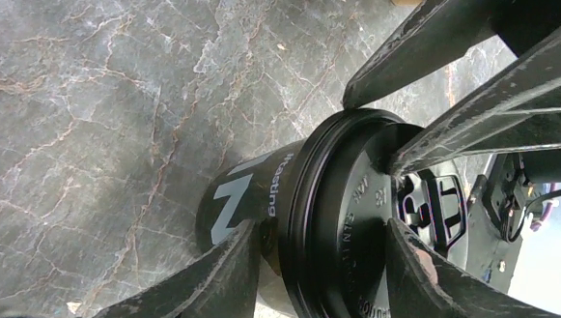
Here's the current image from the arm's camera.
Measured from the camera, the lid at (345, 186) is 127 millimeters away.
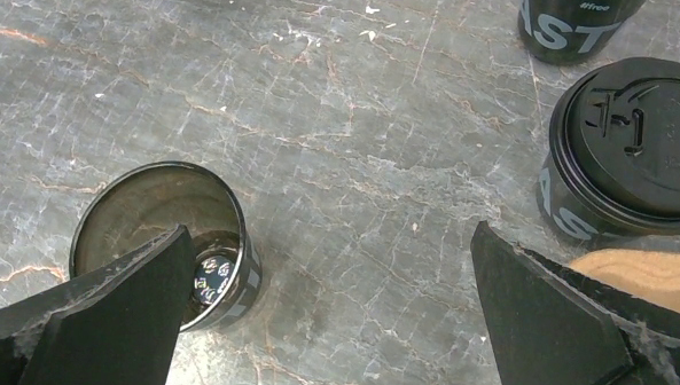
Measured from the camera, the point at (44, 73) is 404 millimeters away.
